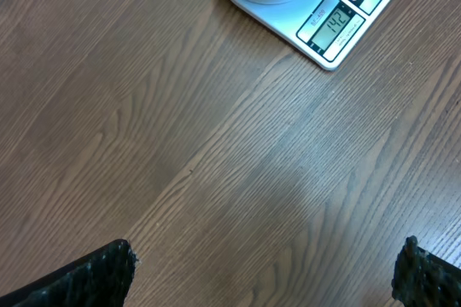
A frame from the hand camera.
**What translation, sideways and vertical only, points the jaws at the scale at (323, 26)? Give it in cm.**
right 6.8 cm / up 6.5 cm

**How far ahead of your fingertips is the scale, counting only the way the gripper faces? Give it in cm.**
29.3 cm

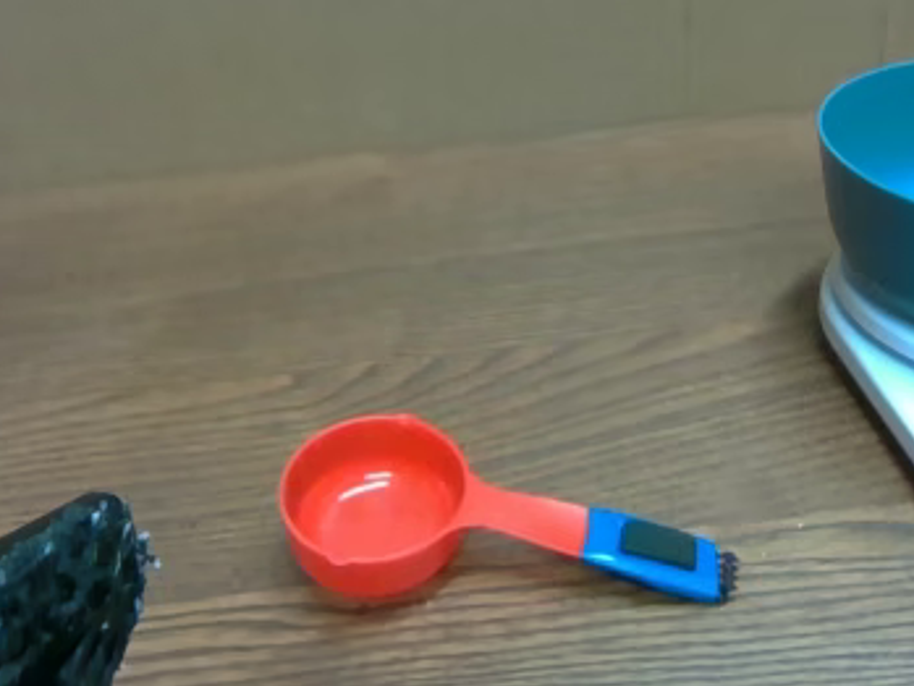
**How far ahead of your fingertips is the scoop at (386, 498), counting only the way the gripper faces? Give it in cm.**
16.7 cm

